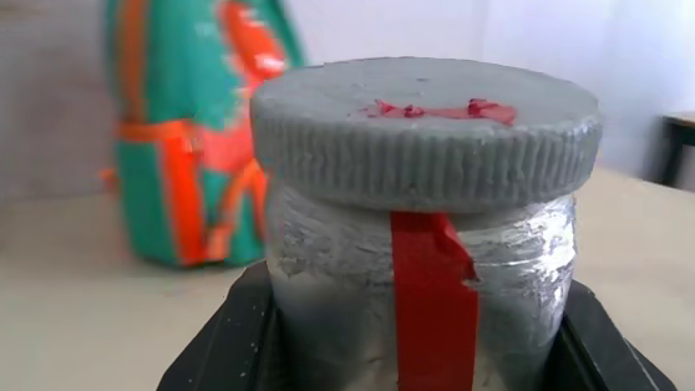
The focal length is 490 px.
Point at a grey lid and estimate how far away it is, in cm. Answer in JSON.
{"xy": [422, 127], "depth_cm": 5.5}
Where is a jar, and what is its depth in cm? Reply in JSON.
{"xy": [426, 350], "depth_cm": 6.2}
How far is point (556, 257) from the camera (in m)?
0.063
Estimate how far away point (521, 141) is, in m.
0.055
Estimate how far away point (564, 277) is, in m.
0.065
